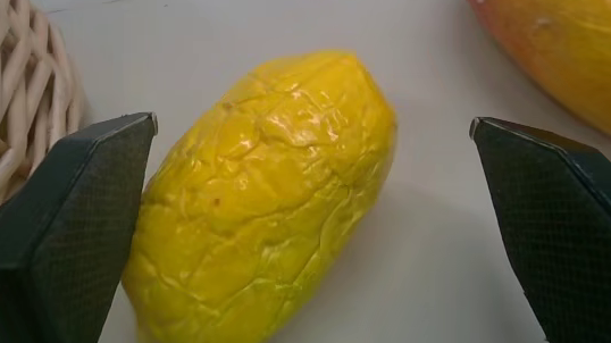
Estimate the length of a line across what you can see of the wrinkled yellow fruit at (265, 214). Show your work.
Actual size ≈ 4.1 cm
Opposite edges: (169, 150), (334, 261)
Size in pixels = √((334 - 169)² + (261 - 150)²) = 199 px
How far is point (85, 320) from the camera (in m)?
0.07
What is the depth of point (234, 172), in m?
0.09
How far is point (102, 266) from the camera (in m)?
0.07
